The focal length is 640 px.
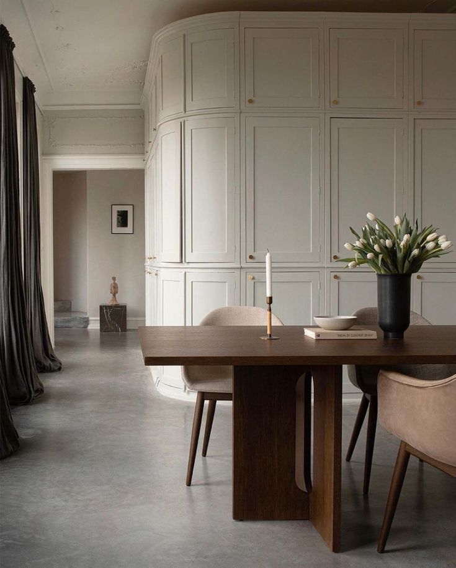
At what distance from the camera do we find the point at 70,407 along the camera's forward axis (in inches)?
178

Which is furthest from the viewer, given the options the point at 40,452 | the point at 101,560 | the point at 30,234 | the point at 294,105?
the point at 30,234

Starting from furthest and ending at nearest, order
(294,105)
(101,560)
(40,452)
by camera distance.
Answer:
(294,105)
(40,452)
(101,560)

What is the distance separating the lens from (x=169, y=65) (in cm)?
482

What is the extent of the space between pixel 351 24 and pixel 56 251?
7157mm

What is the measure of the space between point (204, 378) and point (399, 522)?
41.3 inches

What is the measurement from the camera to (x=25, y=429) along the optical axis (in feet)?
13.0

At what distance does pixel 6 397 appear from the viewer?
3602mm

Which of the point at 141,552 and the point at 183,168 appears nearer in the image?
the point at 141,552

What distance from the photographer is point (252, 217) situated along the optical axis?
4605 millimetres

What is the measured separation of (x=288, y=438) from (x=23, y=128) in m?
4.22

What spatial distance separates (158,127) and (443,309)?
258 centimetres

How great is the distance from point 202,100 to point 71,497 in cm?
295

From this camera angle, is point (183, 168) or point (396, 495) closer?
point (396, 495)

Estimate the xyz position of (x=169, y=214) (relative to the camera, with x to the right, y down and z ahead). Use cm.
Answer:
(-45, -53, 488)

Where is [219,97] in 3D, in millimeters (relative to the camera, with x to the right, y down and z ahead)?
(-58, -1335, 4590)

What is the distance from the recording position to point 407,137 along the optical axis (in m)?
4.62

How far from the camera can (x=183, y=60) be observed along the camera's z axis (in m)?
4.68

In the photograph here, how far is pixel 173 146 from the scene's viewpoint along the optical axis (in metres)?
4.79

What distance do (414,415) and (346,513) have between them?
0.76 meters

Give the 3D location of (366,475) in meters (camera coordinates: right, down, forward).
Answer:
(0.62, 0.85, 2.86)

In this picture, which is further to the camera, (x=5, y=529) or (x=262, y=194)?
(x=262, y=194)

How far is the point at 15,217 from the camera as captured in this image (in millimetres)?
4598
